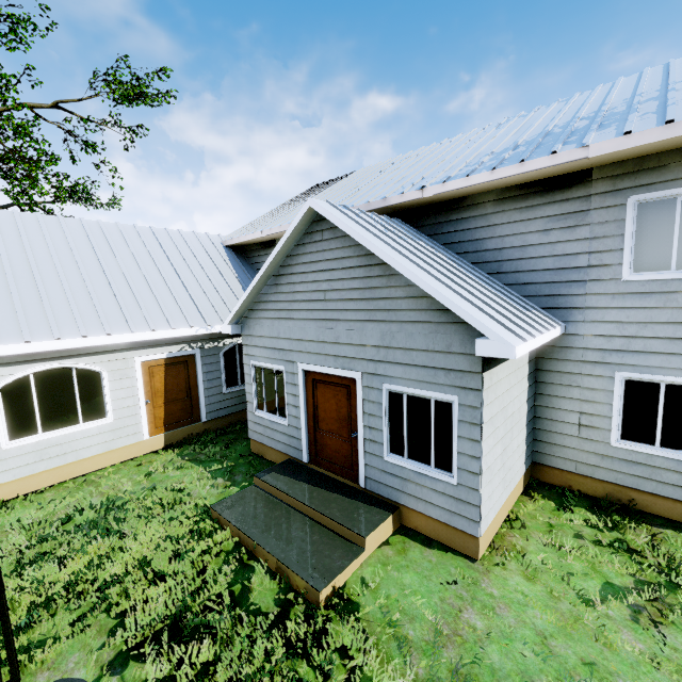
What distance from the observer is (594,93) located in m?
8.73

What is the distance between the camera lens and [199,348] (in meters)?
10.1

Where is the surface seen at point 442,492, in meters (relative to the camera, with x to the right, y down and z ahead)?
(1.61, 2.40, 5.39)

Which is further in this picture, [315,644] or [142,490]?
[142,490]

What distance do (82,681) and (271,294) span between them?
6406 millimetres

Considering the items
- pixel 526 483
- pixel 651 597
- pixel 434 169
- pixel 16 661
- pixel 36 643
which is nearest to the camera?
pixel 16 661

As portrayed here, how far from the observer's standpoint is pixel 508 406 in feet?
18.9

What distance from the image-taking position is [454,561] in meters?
5.22

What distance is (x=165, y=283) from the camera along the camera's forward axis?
1012cm

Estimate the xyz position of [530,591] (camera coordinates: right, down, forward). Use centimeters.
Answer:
(257, 341, 464)

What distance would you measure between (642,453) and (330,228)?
22.5 feet

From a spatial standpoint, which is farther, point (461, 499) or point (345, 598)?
point (461, 499)

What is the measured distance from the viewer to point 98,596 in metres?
5.06

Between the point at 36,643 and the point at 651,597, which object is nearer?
the point at 36,643

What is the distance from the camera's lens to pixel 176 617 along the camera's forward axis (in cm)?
471

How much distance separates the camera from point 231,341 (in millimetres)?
10906

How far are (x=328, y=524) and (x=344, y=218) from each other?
527 cm

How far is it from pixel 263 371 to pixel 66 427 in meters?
4.68

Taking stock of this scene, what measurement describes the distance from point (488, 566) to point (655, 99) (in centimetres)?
861

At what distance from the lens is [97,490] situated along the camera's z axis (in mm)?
7562

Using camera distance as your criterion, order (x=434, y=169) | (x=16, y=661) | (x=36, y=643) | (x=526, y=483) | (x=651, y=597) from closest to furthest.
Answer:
1. (x=16, y=661)
2. (x=36, y=643)
3. (x=651, y=597)
4. (x=526, y=483)
5. (x=434, y=169)

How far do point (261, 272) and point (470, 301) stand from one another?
4.44m

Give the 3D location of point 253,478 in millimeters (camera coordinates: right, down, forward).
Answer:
(-2015, 3163, 7816)
